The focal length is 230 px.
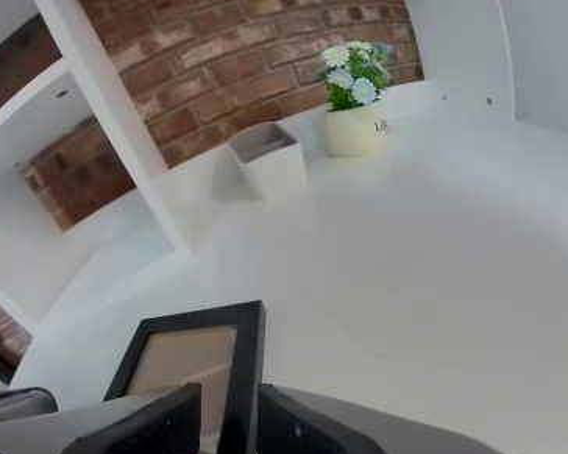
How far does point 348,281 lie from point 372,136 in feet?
0.976

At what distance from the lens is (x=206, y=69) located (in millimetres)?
450

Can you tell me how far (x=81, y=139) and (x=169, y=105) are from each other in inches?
8.04

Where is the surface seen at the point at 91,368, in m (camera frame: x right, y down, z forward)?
(-0.173, 0.128, 0.143)

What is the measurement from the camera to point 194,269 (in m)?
0.241

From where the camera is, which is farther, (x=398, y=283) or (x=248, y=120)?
(x=248, y=120)

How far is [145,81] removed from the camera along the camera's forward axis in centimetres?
40.8

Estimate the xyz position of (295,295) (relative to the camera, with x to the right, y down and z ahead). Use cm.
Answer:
(1.0, 5.2, 17.7)

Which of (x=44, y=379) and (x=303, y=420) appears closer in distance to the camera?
(x=303, y=420)

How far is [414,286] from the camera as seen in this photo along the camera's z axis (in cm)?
15.9

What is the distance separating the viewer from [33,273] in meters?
0.235

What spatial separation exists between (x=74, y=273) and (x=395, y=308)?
480 mm

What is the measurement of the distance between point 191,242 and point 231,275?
0.337 ft

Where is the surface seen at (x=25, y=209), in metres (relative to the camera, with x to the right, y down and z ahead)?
(-0.450, -0.058, 0.269)

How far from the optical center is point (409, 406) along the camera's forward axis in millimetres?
95

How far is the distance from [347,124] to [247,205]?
20.8 cm

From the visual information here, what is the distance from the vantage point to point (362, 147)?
1.294 feet

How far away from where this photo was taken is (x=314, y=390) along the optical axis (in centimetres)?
11.2

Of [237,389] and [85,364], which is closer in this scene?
[237,389]

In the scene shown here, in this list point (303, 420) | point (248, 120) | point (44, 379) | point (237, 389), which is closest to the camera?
point (303, 420)

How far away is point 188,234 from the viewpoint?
29.0 cm

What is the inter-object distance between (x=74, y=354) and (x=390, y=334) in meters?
0.295

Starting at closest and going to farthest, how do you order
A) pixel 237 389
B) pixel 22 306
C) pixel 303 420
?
pixel 303 420 → pixel 237 389 → pixel 22 306
